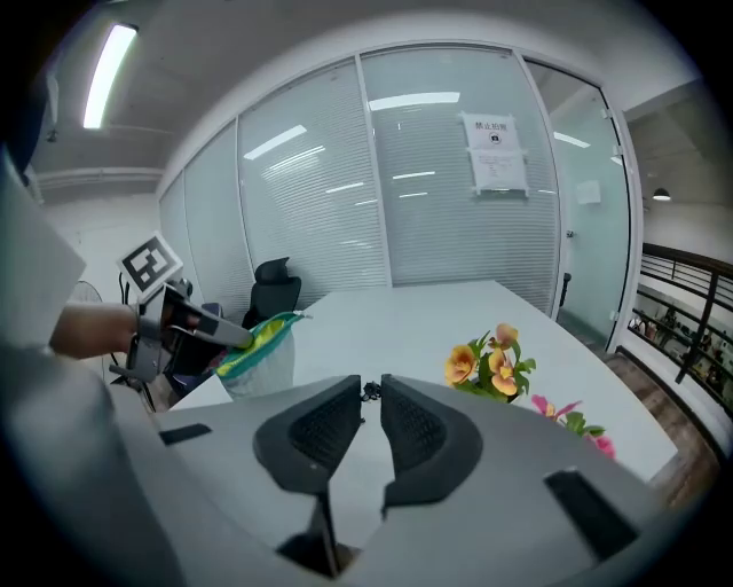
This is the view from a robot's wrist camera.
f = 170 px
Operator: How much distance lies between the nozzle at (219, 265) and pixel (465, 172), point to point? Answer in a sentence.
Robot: I can't find the nozzle in this picture.
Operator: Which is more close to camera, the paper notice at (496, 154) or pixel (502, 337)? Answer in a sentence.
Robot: It looks like pixel (502, 337) is nearer.
